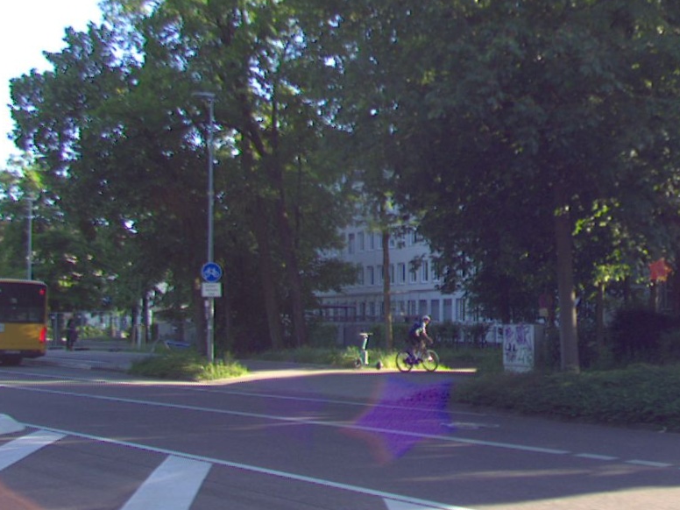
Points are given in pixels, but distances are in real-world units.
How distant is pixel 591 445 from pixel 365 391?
11.5 m

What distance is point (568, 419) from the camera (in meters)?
13.6

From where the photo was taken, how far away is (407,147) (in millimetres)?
12694

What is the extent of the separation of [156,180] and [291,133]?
659 cm

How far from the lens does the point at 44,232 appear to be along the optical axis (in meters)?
83.6

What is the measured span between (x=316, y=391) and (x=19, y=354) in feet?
59.1

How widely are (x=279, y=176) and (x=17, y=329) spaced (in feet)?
37.7

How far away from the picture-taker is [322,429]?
41.9ft

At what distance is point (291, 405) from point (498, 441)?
773cm

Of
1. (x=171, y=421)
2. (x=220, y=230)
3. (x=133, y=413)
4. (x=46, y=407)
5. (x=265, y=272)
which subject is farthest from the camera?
(x=265, y=272)

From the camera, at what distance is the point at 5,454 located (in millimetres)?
10608

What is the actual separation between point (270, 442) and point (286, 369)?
816 inches

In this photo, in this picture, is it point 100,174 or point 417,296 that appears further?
point 417,296

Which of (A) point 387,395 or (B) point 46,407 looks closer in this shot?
(B) point 46,407

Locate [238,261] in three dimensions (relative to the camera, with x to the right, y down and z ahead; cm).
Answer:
(-441, 34, 4196)

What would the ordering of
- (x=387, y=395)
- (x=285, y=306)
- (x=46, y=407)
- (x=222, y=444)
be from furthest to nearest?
(x=285, y=306), (x=387, y=395), (x=46, y=407), (x=222, y=444)

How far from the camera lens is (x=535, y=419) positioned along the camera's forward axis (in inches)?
561

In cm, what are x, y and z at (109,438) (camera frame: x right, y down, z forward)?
(-288, 230, 1199)

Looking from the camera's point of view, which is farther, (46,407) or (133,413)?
(46,407)

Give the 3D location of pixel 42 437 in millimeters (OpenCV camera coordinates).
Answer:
(-3728, 2311, 12209)

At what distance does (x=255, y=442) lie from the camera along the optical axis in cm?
1137

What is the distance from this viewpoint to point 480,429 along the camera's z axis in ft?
41.5

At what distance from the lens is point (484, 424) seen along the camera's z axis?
13604 mm
